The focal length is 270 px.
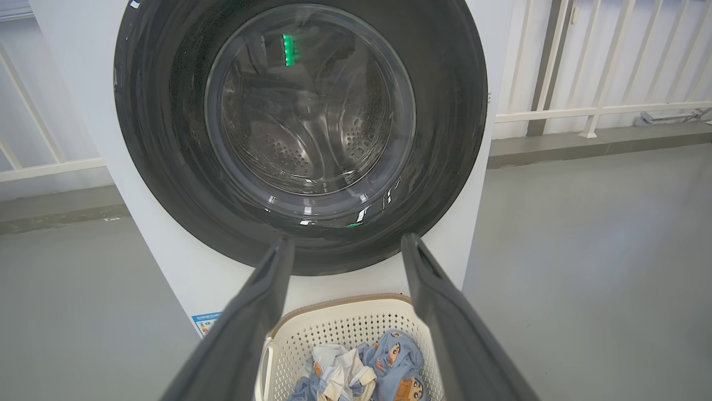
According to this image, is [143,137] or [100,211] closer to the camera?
[143,137]

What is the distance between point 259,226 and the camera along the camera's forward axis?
1.372 ft

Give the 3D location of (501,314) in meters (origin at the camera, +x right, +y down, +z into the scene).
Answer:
(0.332, 0.273, 0.618)

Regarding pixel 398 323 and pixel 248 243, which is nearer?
pixel 248 243

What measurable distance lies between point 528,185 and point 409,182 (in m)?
0.997

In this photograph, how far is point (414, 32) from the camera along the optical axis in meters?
0.330

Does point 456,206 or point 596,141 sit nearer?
point 456,206

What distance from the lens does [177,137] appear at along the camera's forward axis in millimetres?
346

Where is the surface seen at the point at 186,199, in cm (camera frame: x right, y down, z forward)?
(-23.2, 0.6, 37.0)

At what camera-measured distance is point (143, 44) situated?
0.931 ft

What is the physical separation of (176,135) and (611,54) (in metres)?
1.846

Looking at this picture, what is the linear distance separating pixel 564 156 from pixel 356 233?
1491 mm

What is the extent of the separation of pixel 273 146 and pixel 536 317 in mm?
662

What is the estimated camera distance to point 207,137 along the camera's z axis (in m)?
0.374

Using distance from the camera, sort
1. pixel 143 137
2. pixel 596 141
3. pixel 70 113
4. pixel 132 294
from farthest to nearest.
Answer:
pixel 596 141 → pixel 70 113 → pixel 132 294 → pixel 143 137

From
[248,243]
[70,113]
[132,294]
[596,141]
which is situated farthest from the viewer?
[596,141]

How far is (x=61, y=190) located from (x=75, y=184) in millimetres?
90

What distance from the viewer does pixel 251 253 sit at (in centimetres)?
42.7

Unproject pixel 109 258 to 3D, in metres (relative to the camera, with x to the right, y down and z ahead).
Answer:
(-0.835, 0.216, 0.896)

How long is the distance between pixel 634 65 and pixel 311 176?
6.006ft

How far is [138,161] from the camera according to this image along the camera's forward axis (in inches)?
13.34

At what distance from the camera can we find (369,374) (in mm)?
460

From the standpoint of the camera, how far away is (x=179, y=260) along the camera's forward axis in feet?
1.448
